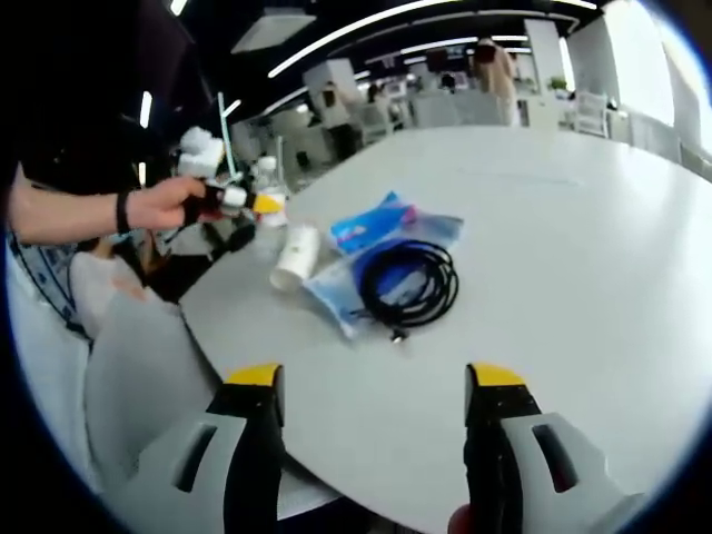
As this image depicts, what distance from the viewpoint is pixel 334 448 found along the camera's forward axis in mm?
148

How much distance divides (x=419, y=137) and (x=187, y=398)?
1.06 meters

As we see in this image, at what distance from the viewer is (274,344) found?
0.845ft

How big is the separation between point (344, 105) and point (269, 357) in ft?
11.23

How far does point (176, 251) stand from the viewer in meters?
1.27

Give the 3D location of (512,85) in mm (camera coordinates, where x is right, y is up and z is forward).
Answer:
(1571, 1883, 1616)

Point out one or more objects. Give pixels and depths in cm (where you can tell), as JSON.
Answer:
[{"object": "white paper cup", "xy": [295, 258], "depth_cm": 29.9}, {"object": "bottle", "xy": [267, 178], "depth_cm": 35.6}, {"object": "black cable", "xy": [408, 284]}, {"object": "blue packets", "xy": [373, 228], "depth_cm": 34.6}]

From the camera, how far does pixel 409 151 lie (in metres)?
0.70

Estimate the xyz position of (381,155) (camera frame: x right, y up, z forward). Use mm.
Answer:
(55, 371, 769)

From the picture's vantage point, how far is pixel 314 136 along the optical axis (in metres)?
3.66

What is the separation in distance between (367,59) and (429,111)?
9.376ft

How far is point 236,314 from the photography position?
323 mm

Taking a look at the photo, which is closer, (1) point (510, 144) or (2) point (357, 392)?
(2) point (357, 392)

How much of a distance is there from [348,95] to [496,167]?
10.705 ft

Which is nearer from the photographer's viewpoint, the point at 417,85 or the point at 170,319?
the point at 170,319

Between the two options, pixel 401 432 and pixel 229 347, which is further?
pixel 229 347

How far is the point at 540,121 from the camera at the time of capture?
6.095 feet

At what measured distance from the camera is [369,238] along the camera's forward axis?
1.093 feet
